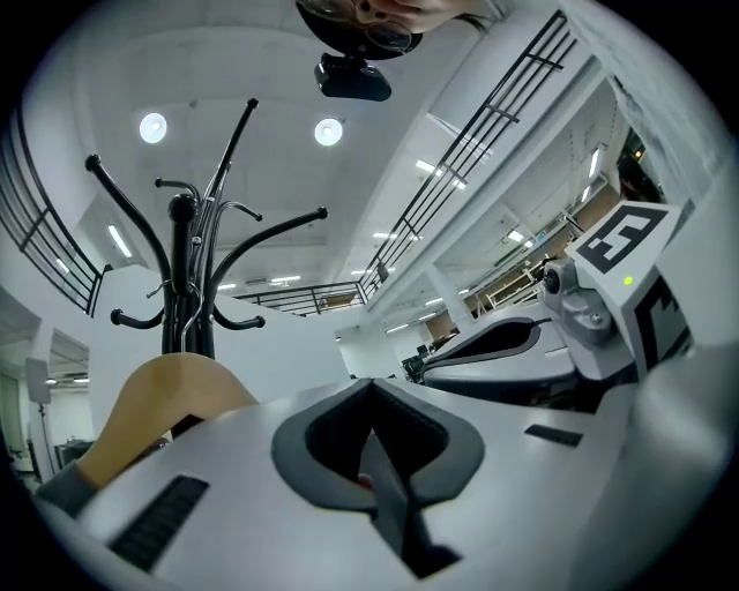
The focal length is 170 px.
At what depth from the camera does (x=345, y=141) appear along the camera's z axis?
337.5 cm

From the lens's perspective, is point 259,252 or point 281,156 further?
point 259,252

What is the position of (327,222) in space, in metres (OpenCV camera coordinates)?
(-1.417, -2.414, 5.442)

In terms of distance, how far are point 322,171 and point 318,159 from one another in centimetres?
34.7

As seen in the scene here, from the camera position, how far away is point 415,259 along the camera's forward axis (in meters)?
3.33

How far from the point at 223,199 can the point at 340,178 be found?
124.87 inches

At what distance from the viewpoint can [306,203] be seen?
4674 mm

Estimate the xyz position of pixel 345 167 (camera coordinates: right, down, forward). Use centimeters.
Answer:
(-64.6, -338.1, 401.4)

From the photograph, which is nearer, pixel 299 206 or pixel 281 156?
pixel 281 156

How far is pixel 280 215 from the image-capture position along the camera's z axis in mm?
4652

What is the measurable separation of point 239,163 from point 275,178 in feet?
3.19

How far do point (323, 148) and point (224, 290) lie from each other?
19.813 feet

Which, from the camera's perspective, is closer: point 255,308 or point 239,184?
point 255,308

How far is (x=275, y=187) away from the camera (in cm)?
387.2

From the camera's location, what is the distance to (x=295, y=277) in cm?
709.5

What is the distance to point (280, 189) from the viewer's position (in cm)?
398.5

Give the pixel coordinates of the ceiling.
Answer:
[241, 80]

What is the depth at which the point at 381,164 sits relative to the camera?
4.07 metres
